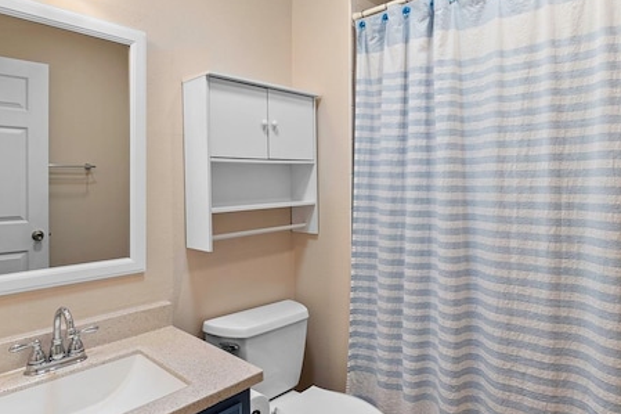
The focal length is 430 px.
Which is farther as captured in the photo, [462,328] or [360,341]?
[360,341]

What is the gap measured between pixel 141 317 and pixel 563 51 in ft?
5.44

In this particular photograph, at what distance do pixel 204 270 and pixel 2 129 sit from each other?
86 cm

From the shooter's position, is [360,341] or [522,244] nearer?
[522,244]

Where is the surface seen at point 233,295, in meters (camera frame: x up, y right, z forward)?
(-0.38, -0.34, 1.87)

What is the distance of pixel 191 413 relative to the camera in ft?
3.58

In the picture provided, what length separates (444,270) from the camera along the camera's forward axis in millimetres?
1558

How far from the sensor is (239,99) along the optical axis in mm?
1681

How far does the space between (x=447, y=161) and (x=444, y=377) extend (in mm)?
783

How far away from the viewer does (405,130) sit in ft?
5.59

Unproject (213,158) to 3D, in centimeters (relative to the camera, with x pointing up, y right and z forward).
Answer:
(19, -37, 161)

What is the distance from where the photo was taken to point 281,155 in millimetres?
1844

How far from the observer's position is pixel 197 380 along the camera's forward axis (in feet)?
3.97

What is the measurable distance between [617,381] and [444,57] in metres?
1.16

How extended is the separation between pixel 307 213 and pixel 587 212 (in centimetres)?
113

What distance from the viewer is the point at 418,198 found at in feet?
5.40

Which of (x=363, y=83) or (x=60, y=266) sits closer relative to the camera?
(x=60, y=266)

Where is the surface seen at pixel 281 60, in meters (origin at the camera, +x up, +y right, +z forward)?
(0.71, -0.14, 2.03)

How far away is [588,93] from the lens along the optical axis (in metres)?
1.28

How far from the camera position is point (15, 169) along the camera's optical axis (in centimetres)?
127

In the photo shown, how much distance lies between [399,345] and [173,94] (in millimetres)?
1335
